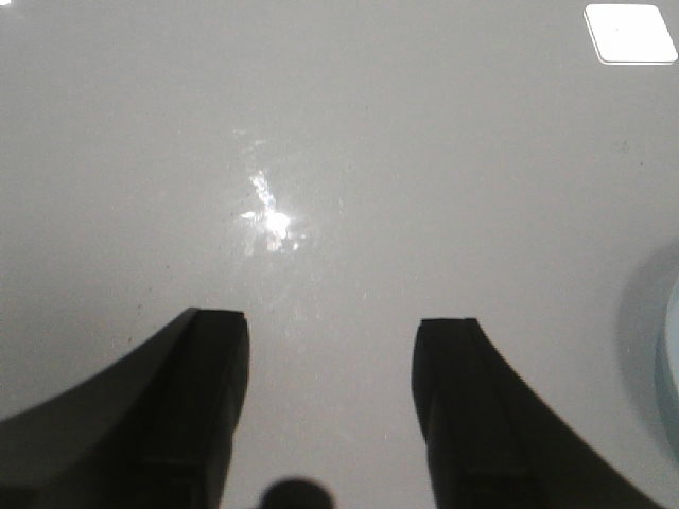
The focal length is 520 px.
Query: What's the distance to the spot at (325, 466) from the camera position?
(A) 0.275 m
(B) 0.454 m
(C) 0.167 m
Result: A
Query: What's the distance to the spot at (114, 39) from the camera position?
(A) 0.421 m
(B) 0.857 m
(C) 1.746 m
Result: A
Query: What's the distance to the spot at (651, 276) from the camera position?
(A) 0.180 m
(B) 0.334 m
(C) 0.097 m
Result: B
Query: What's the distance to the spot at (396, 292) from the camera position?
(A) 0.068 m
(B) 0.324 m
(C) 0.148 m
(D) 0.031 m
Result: B
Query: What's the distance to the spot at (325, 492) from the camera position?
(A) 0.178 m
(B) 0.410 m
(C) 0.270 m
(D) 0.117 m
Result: C
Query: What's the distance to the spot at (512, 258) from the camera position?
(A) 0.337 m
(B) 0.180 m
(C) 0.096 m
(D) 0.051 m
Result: A
